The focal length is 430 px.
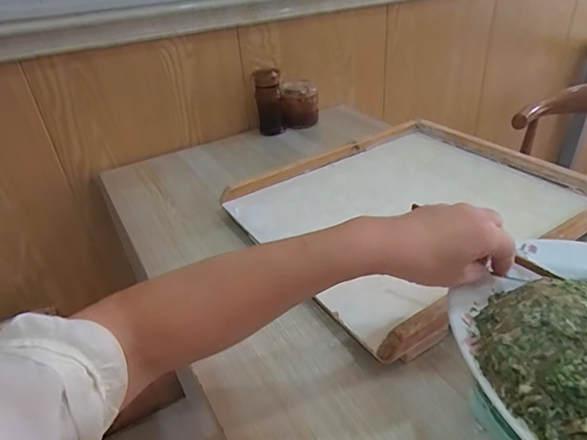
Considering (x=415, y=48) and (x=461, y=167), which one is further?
(x=415, y=48)

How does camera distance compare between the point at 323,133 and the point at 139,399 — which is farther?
the point at 139,399

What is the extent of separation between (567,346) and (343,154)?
21.61 inches

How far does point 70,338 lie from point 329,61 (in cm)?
88.4

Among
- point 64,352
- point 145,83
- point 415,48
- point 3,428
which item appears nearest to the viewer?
point 3,428

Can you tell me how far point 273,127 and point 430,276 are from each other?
0.683 meters

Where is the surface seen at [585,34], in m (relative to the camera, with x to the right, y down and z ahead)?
(1.003, -0.635, 1.447)

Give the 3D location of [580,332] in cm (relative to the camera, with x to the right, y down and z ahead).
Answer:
(17.8, 7.0, 26.1)

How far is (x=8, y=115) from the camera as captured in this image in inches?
29.43

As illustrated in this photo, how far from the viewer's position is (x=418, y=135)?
81.5 cm

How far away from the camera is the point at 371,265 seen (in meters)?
0.322

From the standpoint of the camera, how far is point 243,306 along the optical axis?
318mm

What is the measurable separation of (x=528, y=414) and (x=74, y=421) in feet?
0.880

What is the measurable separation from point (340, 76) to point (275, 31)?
22.5 cm

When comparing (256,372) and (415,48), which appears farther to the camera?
(415,48)

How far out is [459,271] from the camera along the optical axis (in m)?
0.324

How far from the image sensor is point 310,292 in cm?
33.8

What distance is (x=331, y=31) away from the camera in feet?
3.124

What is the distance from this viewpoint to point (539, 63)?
1397 millimetres

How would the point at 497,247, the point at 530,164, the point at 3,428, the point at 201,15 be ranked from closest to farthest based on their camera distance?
the point at 3,428 → the point at 497,247 → the point at 530,164 → the point at 201,15

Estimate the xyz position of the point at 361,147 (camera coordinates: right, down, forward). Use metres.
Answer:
(0.124, -0.131, 0.781)

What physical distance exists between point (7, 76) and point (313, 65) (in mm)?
585

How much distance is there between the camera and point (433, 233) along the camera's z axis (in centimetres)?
32.0
